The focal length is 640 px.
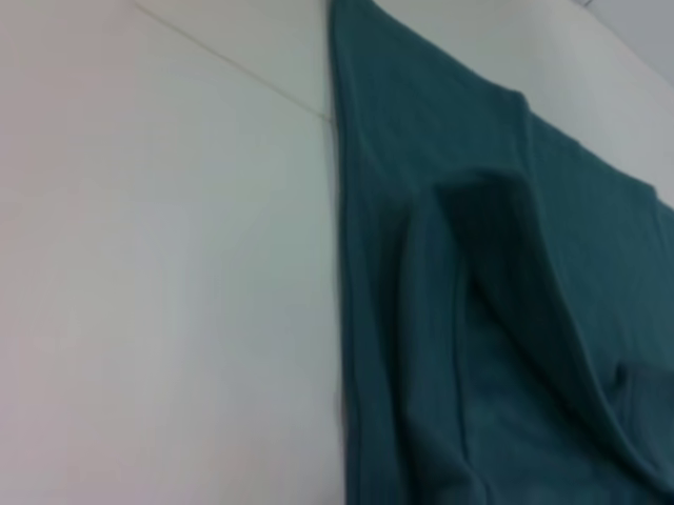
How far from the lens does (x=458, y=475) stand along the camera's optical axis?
24.5 cm

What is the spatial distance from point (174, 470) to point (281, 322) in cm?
7.3

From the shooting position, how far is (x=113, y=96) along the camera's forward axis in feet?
0.841

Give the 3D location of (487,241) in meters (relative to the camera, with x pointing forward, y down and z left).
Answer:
(0.326, -0.008, -0.080)

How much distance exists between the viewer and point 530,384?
318 millimetres

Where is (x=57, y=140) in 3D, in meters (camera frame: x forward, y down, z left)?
(0.227, -0.041, 0.096)

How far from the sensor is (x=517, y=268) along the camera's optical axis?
0.321 metres

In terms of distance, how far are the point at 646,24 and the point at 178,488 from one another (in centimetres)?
97.4

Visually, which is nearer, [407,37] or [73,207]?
[73,207]

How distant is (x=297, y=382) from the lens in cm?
23.5

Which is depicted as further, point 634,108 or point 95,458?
point 634,108

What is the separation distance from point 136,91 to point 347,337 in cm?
13.3

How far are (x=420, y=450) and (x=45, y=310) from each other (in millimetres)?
142

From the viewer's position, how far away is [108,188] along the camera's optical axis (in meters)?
0.230

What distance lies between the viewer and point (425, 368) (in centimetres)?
27.1

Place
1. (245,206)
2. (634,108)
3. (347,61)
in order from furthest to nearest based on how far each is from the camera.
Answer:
(634,108)
(347,61)
(245,206)

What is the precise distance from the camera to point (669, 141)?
2.565 feet

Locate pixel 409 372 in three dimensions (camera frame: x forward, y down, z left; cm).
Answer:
(26.2, 4.8, -3.2)

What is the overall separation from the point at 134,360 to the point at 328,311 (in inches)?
3.49

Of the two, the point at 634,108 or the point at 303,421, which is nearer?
the point at 303,421

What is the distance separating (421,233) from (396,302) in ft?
0.175

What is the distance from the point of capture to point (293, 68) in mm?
351

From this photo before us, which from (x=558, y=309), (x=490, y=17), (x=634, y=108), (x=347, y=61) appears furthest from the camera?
(x=634, y=108)
